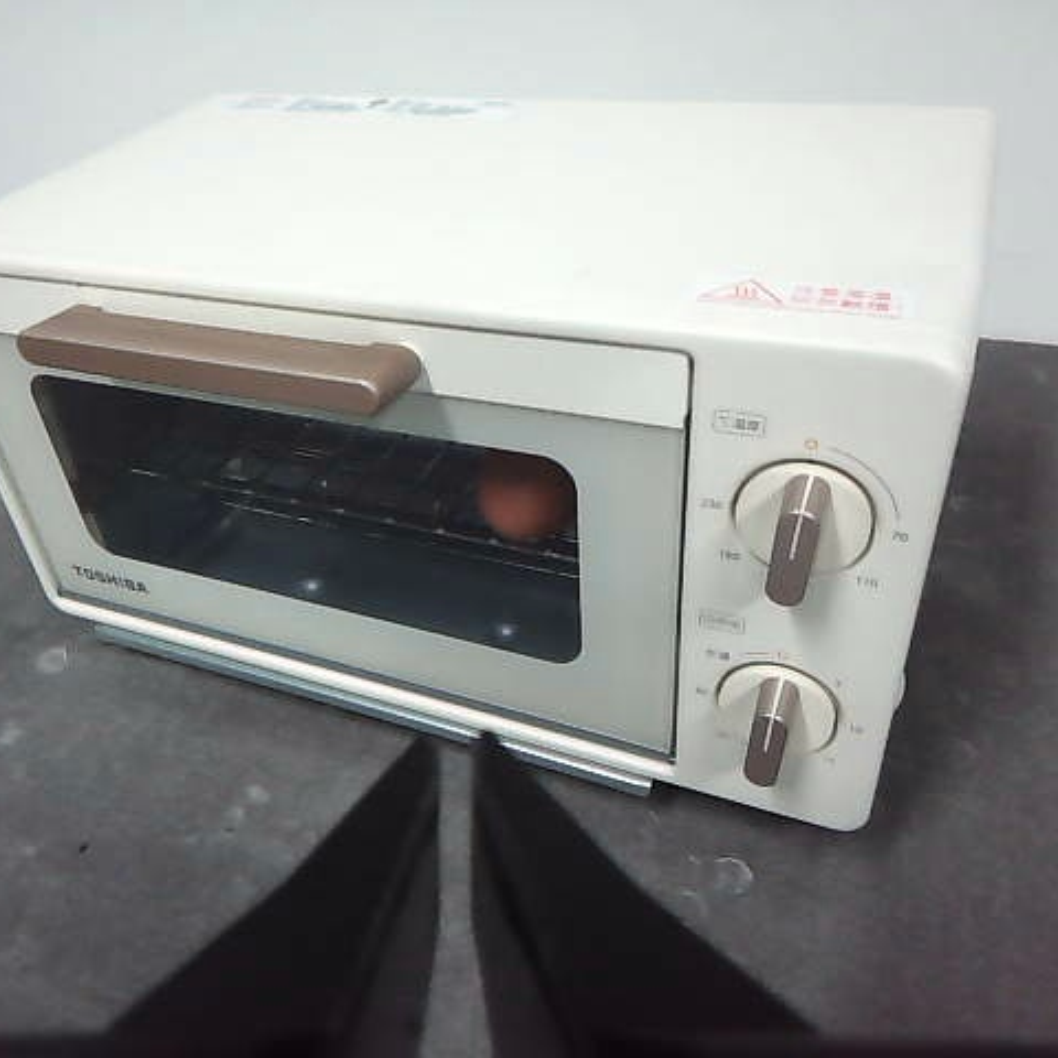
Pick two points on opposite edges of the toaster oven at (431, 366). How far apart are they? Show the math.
True size ≈ 27.0 cm
Edge pixels: (398, 722), (457, 101)
Apparent size = √((457 - 398)² + (722 - 101)²) = 624 px
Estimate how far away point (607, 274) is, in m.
0.286
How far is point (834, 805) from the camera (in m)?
0.329
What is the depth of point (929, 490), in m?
0.251
